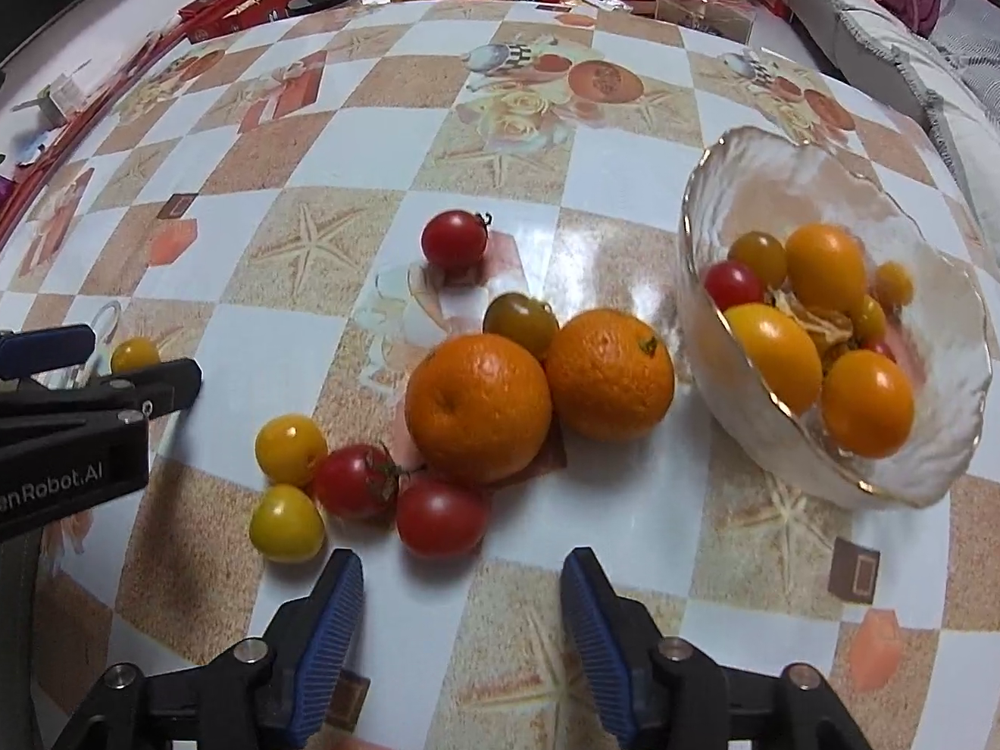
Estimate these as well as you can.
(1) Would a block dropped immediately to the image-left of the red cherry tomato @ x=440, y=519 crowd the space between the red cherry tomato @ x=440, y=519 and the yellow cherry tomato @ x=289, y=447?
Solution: Yes
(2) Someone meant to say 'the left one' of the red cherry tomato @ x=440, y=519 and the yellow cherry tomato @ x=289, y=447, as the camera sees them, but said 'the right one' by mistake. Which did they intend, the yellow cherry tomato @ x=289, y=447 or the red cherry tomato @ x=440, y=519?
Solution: The yellow cherry tomato
